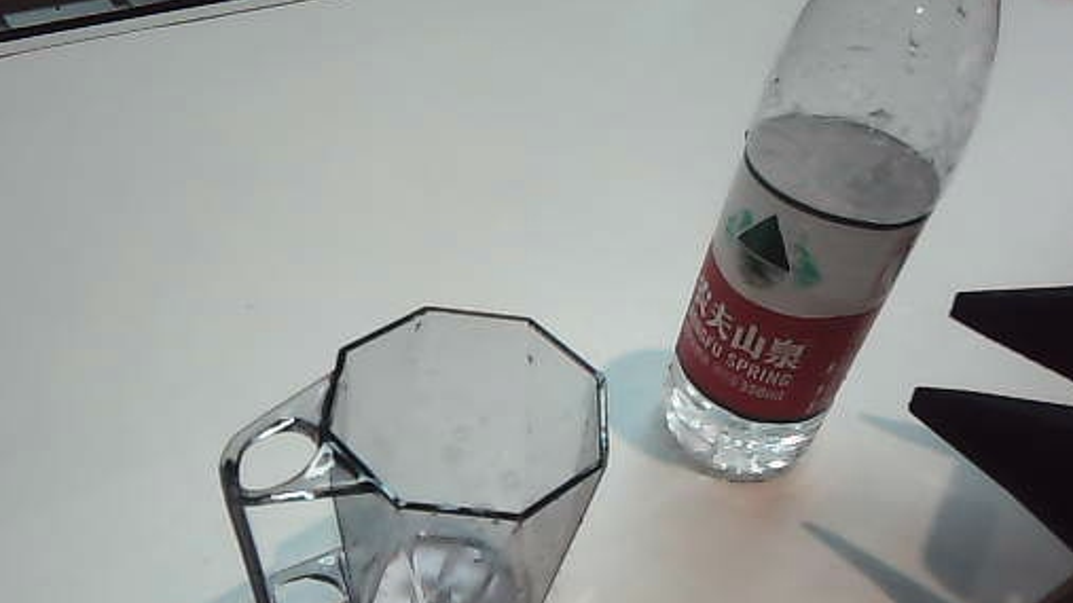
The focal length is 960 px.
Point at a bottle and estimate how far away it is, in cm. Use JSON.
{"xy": [873, 94], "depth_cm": 28.3}
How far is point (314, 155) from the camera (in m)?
0.519
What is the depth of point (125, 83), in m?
0.551
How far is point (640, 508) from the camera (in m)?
0.374
